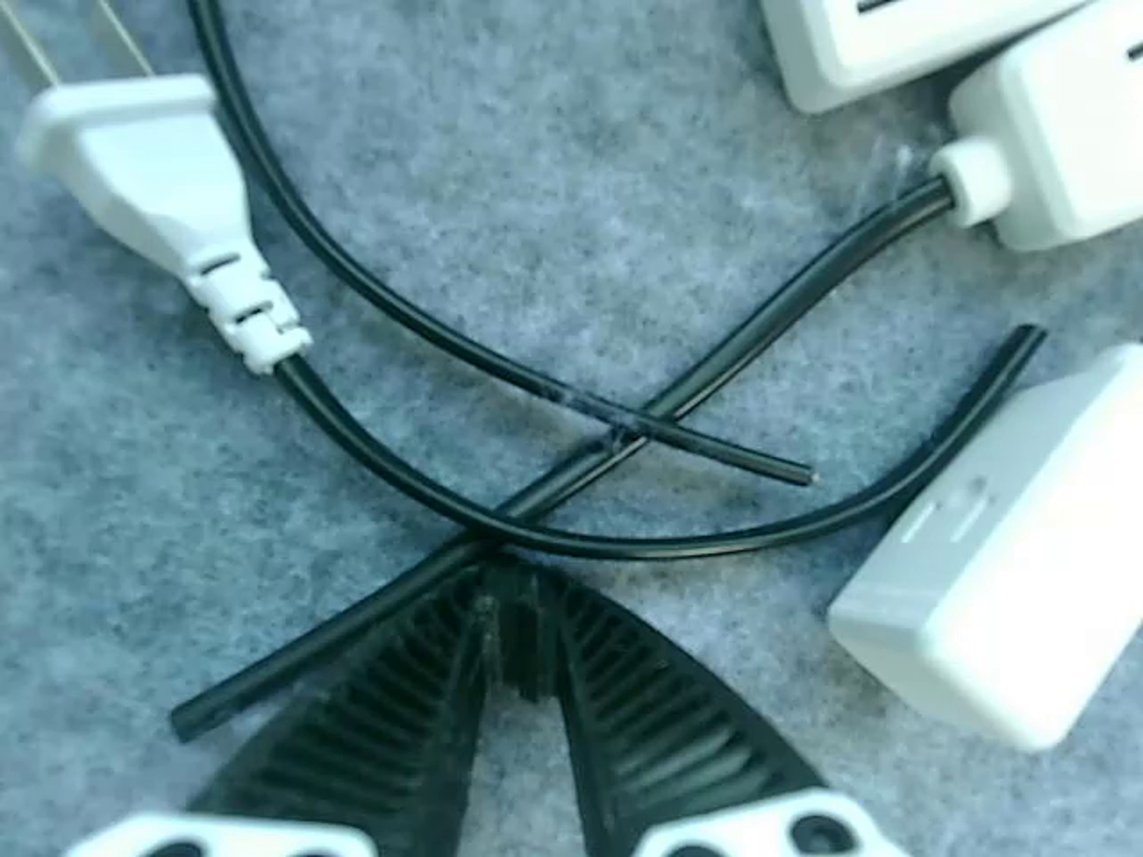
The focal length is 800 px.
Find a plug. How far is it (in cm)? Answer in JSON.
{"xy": [136, 147], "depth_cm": 9.8}
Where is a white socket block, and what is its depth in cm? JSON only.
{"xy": [993, 607], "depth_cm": 8.9}
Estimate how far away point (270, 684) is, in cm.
11.1
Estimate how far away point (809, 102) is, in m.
0.112
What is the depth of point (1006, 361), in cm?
11.8
